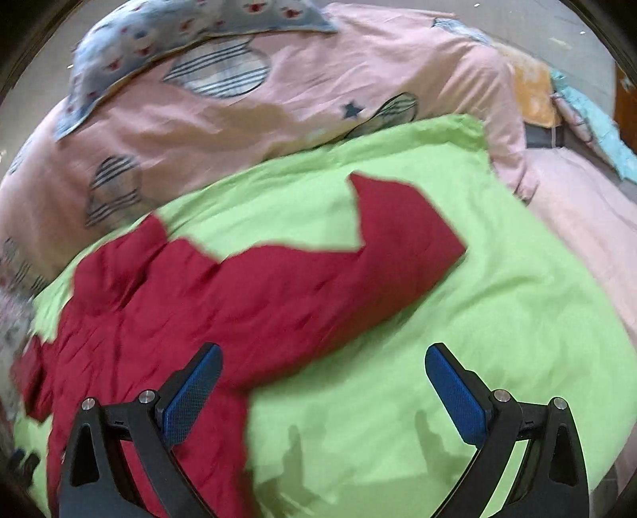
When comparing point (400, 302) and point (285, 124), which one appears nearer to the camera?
point (400, 302)

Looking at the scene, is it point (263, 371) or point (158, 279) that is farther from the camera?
point (158, 279)

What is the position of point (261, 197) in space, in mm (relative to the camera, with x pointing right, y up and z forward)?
(-96, 115, 368)

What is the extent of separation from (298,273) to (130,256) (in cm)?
27.2

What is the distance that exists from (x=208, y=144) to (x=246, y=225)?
0.172 meters

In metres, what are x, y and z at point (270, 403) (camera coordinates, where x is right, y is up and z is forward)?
(-0.043, -0.113, 0.182)

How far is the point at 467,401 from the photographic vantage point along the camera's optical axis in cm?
6.6

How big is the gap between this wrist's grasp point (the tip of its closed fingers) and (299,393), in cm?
8.7

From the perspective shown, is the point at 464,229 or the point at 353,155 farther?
the point at 353,155

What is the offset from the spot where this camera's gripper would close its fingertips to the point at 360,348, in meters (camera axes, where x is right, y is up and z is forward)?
(0.031, -0.030, 0.068)

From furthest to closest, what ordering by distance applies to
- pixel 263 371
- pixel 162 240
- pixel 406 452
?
pixel 162 240 → pixel 263 371 → pixel 406 452

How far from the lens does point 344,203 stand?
1.050 feet

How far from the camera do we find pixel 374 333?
0.204m

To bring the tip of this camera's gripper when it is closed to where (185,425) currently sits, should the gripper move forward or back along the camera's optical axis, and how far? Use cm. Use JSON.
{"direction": "back", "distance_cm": 6.3}

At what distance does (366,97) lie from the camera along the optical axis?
34.4cm

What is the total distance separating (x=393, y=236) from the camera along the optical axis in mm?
222

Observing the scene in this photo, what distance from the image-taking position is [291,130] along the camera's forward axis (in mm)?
356

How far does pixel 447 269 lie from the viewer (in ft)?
0.754

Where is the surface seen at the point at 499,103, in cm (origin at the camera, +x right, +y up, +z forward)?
(35.0, 32.7, 29.9)

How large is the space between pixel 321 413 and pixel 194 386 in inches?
4.84

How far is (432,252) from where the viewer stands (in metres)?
0.226

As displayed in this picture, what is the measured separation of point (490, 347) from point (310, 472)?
7.25 inches

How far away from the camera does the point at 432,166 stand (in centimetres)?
34.1

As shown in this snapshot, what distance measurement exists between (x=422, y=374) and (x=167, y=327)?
261 millimetres

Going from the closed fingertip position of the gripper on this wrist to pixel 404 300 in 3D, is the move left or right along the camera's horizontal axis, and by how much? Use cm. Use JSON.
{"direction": "right", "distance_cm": 7.4}

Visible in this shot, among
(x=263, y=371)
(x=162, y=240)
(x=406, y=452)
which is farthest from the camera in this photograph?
(x=162, y=240)

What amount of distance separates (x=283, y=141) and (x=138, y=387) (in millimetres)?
406
